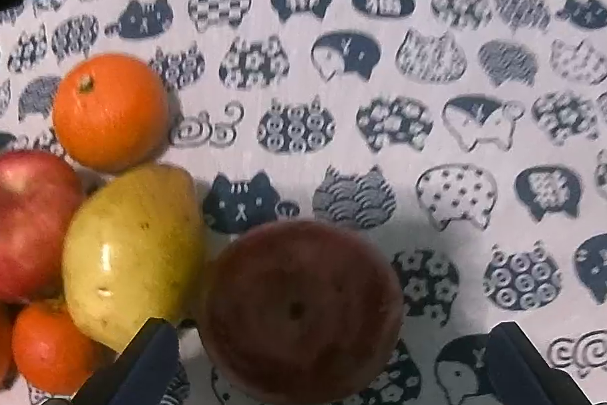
If the robot picked up the orange at (109, 107), it would carry it to the dark red apple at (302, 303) by moving it to the right in the frame.
direction to move the dark red apple to reach the yellow-green fruit at (135, 239), left or right: left
Sliding the dark red apple over to the orange at (109, 107) would move it in the image in this vertical direction: up.
Toward the orange at (109, 107), the yellow-green fruit at (135, 239) must move in the image in this vertical direction: up.
